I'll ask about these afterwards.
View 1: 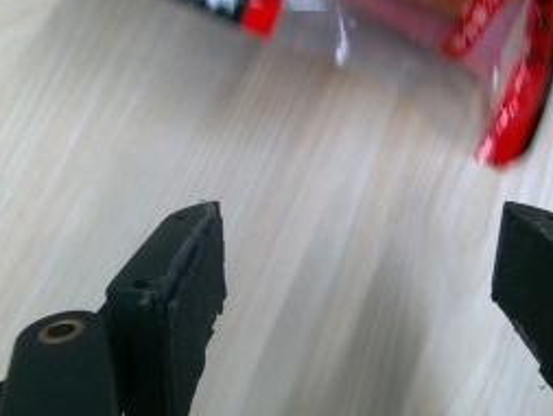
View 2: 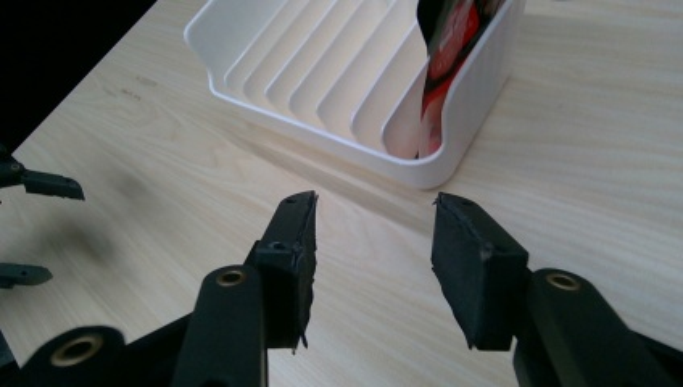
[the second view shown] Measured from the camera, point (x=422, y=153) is 8 inches away.
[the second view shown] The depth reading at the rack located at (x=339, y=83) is 9 inches.
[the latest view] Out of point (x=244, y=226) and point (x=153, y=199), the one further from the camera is point (x=153, y=199).
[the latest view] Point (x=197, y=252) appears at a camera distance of 12 inches.
